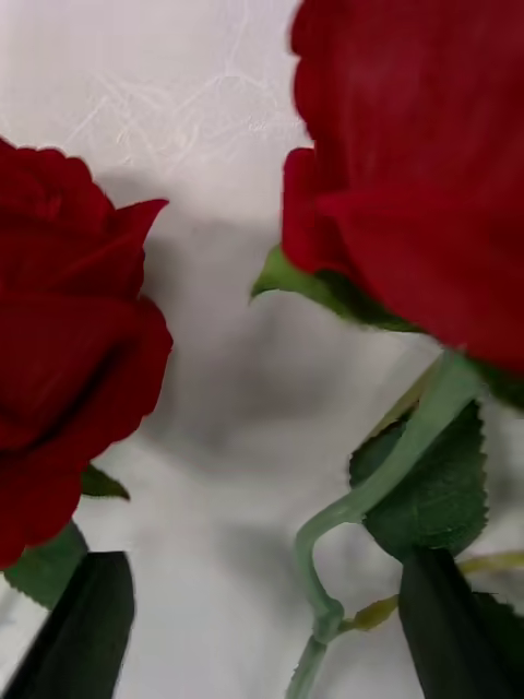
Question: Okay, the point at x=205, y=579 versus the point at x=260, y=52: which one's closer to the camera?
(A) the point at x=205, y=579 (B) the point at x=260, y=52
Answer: B

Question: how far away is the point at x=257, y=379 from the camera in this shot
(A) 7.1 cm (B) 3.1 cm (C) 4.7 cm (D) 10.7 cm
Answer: D

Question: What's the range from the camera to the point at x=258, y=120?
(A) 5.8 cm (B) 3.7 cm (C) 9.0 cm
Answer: C

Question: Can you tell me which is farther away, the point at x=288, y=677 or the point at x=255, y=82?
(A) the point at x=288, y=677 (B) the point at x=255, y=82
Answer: A

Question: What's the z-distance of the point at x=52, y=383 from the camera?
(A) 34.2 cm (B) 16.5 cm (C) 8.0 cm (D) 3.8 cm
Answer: C

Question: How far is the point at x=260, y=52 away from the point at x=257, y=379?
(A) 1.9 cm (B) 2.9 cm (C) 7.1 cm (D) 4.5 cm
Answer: C

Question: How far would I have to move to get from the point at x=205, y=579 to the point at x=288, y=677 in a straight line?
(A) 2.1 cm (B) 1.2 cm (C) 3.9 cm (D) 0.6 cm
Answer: C

